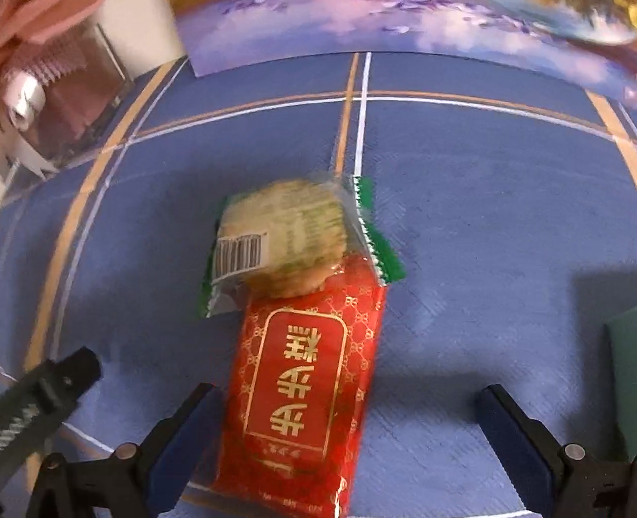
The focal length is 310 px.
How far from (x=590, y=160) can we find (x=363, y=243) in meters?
0.168

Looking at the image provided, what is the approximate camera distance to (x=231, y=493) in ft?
0.297

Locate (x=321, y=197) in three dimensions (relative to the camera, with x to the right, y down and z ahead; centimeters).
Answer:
(0.1, -2.5, 12.3)

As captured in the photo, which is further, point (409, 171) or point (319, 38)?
point (319, 38)

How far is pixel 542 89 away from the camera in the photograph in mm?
166

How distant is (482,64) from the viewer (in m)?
0.186

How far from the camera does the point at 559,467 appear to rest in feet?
0.148

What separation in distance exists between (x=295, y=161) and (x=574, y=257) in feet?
0.509

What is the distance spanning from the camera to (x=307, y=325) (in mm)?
115

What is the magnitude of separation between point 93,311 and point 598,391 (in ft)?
0.913

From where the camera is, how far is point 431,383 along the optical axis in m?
0.105

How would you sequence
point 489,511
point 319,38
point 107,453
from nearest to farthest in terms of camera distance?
point 489,511 < point 107,453 < point 319,38

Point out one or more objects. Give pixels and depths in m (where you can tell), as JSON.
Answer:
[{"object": "clear green-edged biscuit packet", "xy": [287, 243]}, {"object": "blue tablecloth", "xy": [492, 223], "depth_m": 0.127}, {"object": "red snack packet", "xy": [304, 404], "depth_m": 0.102}, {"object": "flower painting", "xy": [442, 8]}]

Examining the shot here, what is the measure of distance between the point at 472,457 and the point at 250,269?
0.111 metres

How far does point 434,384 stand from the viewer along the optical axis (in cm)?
10.4

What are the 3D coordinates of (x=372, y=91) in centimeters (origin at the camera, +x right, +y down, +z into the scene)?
(3.3, -11.3, 18.3)

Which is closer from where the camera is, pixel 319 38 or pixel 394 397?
pixel 394 397

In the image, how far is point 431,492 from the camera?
0.282 feet
